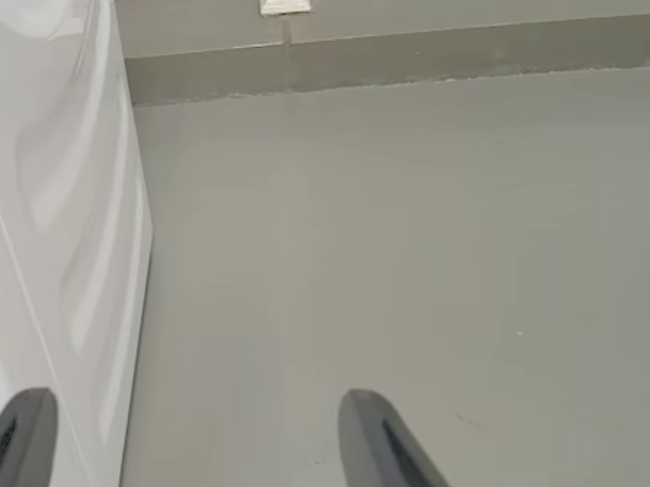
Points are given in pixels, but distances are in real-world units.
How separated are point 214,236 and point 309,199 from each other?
115mm

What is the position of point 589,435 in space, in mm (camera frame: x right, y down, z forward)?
(191, 142, 570)

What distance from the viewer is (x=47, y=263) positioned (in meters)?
0.359

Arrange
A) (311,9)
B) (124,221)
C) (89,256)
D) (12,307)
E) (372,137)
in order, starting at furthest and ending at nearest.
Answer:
(311,9) > (372,137) > (124,221) > (89,256) > (12,307)

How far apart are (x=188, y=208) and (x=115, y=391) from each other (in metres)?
0.330

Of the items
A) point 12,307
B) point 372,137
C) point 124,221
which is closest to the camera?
point 12,307

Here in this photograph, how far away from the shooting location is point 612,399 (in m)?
0.598

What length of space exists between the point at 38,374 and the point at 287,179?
530 mm

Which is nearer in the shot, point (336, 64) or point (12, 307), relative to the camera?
point (12, 307)

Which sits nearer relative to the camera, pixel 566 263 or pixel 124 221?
pixel 124 221

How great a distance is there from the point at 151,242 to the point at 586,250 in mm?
417

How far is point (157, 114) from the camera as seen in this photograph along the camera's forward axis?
0.971 m

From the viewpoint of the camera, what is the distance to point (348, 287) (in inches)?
27.47

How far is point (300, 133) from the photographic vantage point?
2.994 ft

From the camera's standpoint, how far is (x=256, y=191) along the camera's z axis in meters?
0.821

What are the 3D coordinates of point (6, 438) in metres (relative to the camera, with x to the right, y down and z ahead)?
(-0.040, 0.025, 0.084)

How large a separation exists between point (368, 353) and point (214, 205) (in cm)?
27.1

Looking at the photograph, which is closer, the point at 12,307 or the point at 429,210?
the point at 12,307

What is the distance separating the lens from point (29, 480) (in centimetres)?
8.0

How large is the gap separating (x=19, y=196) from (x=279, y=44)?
708mm

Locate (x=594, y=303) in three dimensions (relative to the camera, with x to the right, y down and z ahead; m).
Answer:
(0.227, 0.053, 0.681)

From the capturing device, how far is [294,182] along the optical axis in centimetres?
83.3

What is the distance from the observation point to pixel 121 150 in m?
0.583
